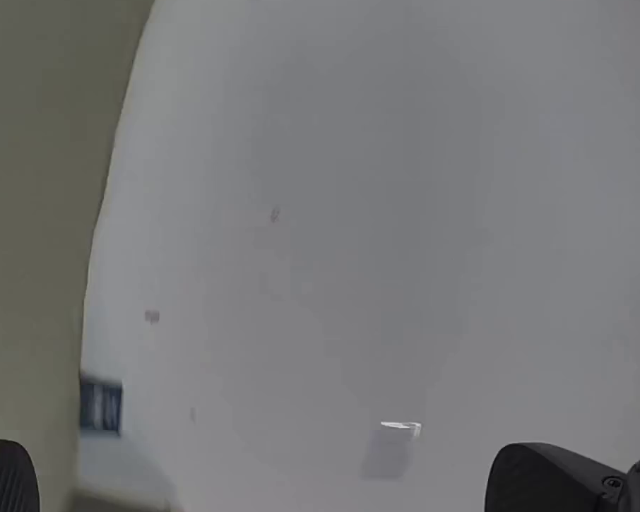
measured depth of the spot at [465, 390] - 1.23m.
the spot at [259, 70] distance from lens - 1.03m.
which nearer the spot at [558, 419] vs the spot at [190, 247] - The spot at [190, 247].
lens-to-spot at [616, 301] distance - 1.35m.
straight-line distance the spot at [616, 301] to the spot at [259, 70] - 1.56m.
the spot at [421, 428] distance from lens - 1.21m.
